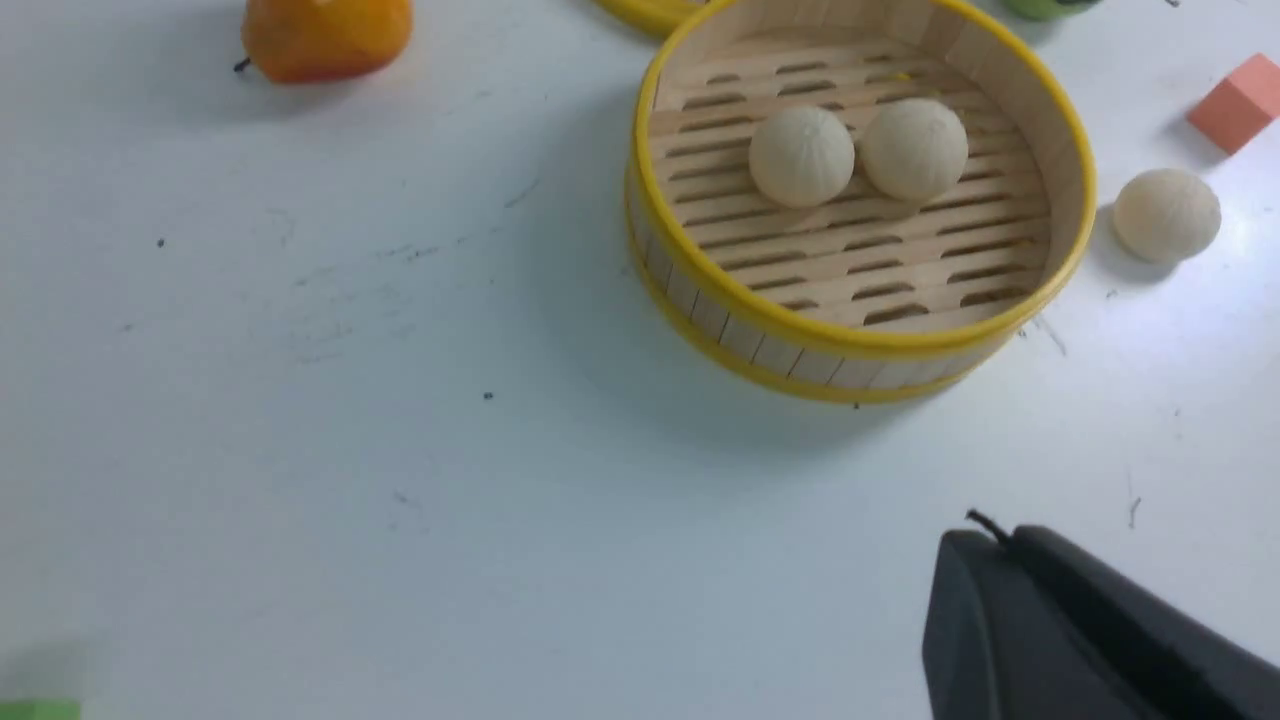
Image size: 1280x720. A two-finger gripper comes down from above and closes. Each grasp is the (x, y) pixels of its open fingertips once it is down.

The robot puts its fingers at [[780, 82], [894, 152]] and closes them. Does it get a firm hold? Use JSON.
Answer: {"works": false, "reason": "misses"}

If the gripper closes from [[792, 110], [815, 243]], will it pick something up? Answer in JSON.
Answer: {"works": true}

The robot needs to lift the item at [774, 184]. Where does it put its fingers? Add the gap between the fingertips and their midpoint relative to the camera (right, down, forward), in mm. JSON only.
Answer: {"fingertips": [[741, 129], [852, 216]], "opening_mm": 71, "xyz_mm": [74, -98, 445]}

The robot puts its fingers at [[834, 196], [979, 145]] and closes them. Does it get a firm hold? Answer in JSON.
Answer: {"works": false, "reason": "blocked"}

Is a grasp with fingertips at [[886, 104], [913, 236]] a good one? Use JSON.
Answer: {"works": true}

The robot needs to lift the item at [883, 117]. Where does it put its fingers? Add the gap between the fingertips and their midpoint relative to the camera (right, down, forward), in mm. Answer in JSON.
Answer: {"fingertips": [[879, 103], [920, 237]], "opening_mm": 81, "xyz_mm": [127, -101, 452]}

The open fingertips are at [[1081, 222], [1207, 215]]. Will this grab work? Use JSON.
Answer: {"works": true}

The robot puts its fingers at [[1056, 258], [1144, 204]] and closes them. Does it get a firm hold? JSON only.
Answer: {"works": false, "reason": "finger_hits_object"}

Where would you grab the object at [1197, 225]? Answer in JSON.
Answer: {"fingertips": [[1097, 185], [1204, 275]]}

